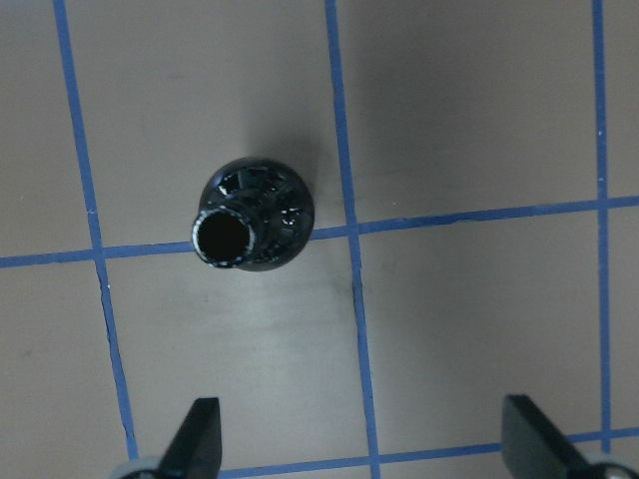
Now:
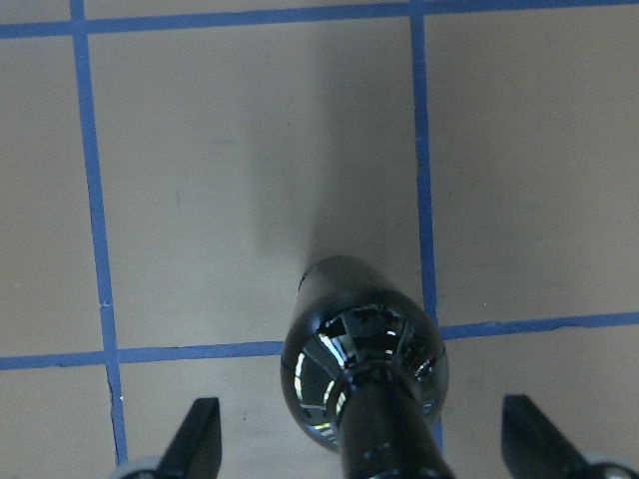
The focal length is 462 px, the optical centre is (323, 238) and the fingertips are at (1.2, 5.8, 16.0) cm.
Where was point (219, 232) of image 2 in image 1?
[177, 150]
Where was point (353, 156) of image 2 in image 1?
[281, 85]
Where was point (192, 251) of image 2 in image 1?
[157, 167]
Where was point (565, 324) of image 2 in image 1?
[461, 218]
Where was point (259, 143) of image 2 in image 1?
[205, 76]
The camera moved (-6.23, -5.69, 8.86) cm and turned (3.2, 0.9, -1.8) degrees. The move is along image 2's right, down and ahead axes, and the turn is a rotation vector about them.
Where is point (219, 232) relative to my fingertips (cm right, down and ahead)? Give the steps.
Match in image 1: (177, 150)
Lens distortion: small
Without the rotation = (177, 150) rotated by (-3.2, -0.9, 1.8) degrees = (173, 171)
Shift in y = 171 − 232 = -61 px
Pixels from centre = 171 − 238 = -67 px
Depth = (focal length × move down − pixels from centre × move ahead) / shift = (462 × (-5.69) − (-67) × 8.86) / (-61) = (-2628.78 − (-593.62)) / (-61) = -2035.16 / (-61) = 33.4 cm
Right of the camera = (x − centre x) × depth / focal length = (219 − 323) × 33.4 / 462 = -7.5 cm
Down from the camera = (y − centre y) × depth / focal length = (232 − 238) × 33.4 / 462 = -0.4 cm
From the fingertips = (right, down, depth) − fingertips = (-7.5, -0.4, 33.4) − (1.2, 5.8, 16.0) = (-8.7, -6.2, 17.4) cm
Is that point where the fingertips would close? no
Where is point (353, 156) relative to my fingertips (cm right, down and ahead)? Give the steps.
Match in image 1: (281, 85)
Lens distortion: small
Without the rotation = (281, 85) rotated by (-3.2, -0.9, 1.8) degrees = (279, 112)
Shift in x = 279 − 353 = -74 px
Pixels from centre = 279 − 323 = -44 px
Depth = (focal length × move right − pixels from centre × move ahead) / shift = (462 × (-6.23) − (-44) × 8.86) / (-74) = (-2878.26 − (-389.84)) / (-74) = -2488.42 / (-74) = 33.6 cm
Right of the camera = (x − centre x) × depth / focal length = (353 − 323) × 33.6 / 462 = 2.2 cm
Down from the camera = (y − centre y) × depth / focal length = (156 − 238) × 33.6 / 462 = -6.0 cm
From the fingertips = (right, down, depth) − fingertips = (2.2, -6.0, 33.6) − (1.2, 5.8, 16.0) = (1.0, -11.8, 17.6) cm
Is that point where the fingertips would close? no
